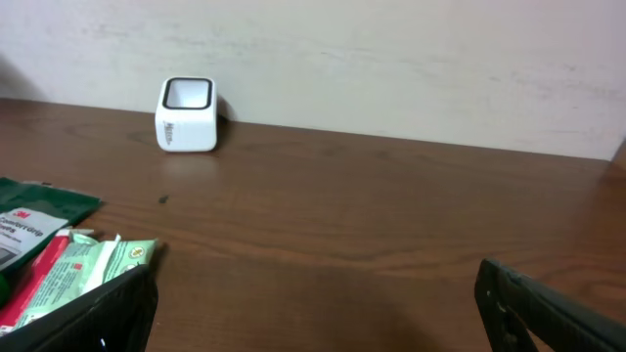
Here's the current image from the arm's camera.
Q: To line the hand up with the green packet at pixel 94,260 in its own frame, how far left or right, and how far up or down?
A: Left 7 in; down 4 in.
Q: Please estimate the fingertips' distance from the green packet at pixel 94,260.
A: 10 in.
